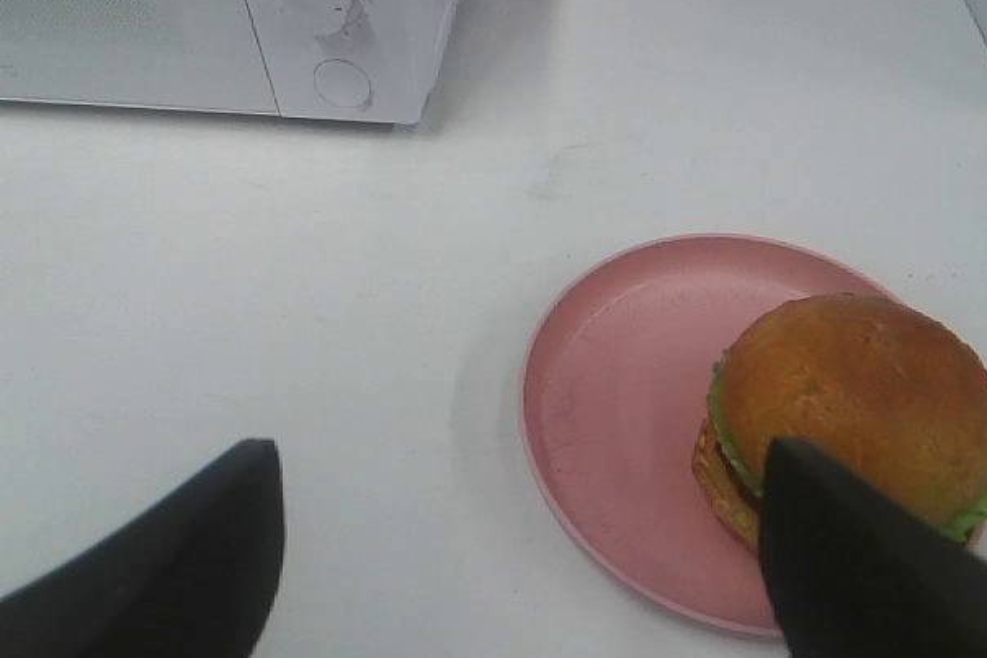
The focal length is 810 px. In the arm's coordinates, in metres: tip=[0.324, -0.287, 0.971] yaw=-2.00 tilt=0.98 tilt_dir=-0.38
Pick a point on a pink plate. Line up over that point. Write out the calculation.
Pink plate: pixel (615, 397)
Going straight down, the gripper lands: below the picture
Offset right in the picture ≈ 0.034 m
Offset up in the picture ≈ 0.143 m
Picture right, in the arm's axes = (cos(yaw), sin(yaw)) = (cos(-2.00), sin(-2.00)) = (-0.416, -0.909)
Picture up, in the arm's axes = (-sin(yaw), cos(yaw)) = (0.909, -0.416)
Move = offset right × picture right + offset up × picture up = 0.034 × (-0.416, -0.909) + 0.143 × (0.909, -0.416) = (0.116, -0.090) m
Goal = tip + move = (0.324, -0.287) + (0.116, -0.090) = (0.440, -0.377) m
Distance to move = √(0.116² + (-0.090)²) = 0.147 m
Already lined up (within 0.02 m)? 0.147 ≥ 0.02, so no
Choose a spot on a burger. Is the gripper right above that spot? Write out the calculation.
Burger: pixel (857, 397)
Going straight down, the gripper lands: below the picture
Offset right in the picture ≈ 0.107 m
Offset up in the picture ≈ 0.085 m
Picture right, in the arm's axes = (cos(yaw), sin(yaw)) = (cos(-2.00), sin(-2.00)) = (-0.416, -0.909)
Picture up, in the arm's axes = (-sin(yaw), cos(yaw)) = (0.909, -0.416)
Move = offset right × picture right + offset up × picture up = 0.107 × (-0.416, -0.909) + 0.085 × (0.909, -0.416) = (0.033, -0.133) m
Goal = tip + move = (0.324, -0.287) + (0.033, -0.133) = (0.357, -0.420) m
Distance to move = √(0.033² + (-0.133)²) = 0.137 m
Lined up (within 0.02 m)? 0.137 ≥ 0.02, so no
